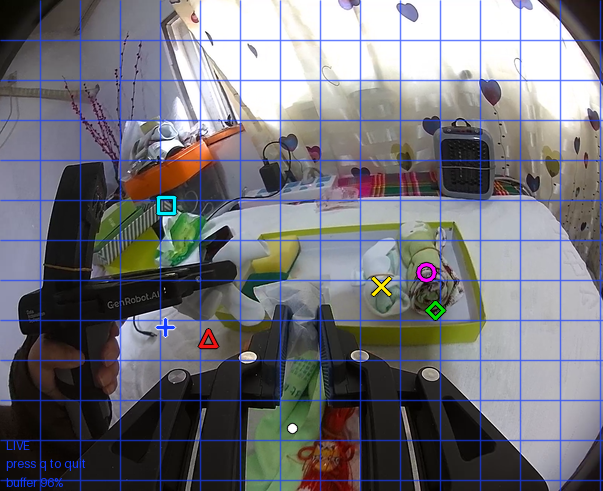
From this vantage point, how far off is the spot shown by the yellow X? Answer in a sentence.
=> Seen from the camera, the spot shown by the yellow X lies at a depth of 20.8 centimetres.
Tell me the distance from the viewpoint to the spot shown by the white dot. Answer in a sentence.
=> The z-distance from the camera to the spot shown by the white dot is 14.2 centimetres.
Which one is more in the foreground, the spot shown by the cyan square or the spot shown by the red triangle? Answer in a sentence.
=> In the depth comparison of the spot shown by the cyan square and the spot shown by the red triangle, the closer one is the spot shown by the red triangle.
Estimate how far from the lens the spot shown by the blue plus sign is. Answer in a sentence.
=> The spot shown by the blue plus sign sits 29.7 centimetres from the camera.
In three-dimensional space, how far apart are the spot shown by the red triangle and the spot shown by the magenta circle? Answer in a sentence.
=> As the crow flies, the spot shown by the red triangle to the spot shown by the magenta circle is 25.5 centimetres.
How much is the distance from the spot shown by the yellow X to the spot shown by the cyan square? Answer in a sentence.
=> A straight line from the spot shown by the yellow X to the spot shown by the cyan square would be 51.6 centimetres long.
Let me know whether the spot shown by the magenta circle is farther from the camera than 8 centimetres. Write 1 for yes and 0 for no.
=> 1
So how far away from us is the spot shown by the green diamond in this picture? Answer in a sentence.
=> Looking through the camera, the spot shown by the green diamond is about 18.6 centimetres away.
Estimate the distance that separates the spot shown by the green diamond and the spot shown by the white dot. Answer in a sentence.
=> The 3D distance between the spot shown by the green diamond and the spot shown by the white dot comes to 16.1 centimetres.
